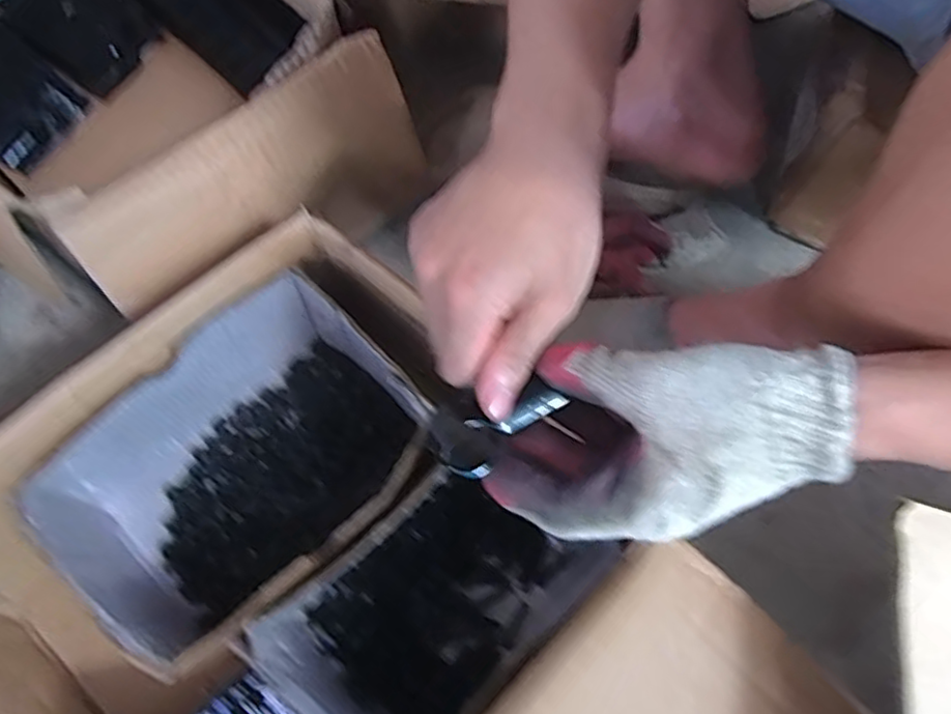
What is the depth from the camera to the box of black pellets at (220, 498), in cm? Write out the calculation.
Opposite edges: (76, 591), (367, 338)
Actual size across the line of sight ≈ 24.6 cm
Size in the image = √((367 - 76)² + (591 - 338)²) = 386 px
Focal length ≈ 660 px
Distance = focal length × actual size / size in the image = 660 × 24.6 / 386 = 42.1 cm
